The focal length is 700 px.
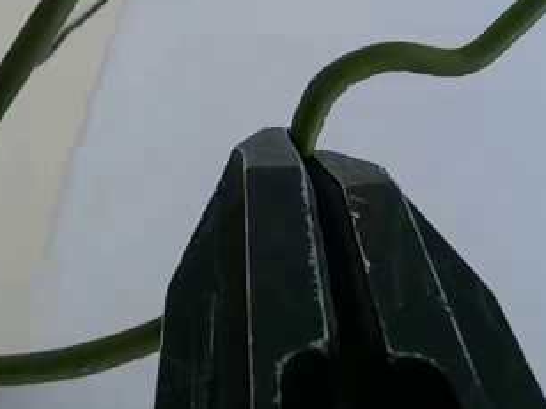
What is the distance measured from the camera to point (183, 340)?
0.214 ft

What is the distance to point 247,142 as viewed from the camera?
0.288 ft

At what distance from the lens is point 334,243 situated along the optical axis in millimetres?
74

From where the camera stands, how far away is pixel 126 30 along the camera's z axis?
2.162 ft

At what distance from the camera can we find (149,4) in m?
0.653

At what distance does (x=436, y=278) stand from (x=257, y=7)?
2.021ft

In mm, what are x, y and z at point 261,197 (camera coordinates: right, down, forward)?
(-1, -1, 75)

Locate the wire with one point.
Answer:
(46, 32)

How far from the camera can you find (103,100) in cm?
67.2

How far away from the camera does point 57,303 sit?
0.707 metres

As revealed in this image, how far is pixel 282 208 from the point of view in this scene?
74 millimetres

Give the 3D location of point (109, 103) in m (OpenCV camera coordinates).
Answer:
(-0.158, -0.098, 0.672)
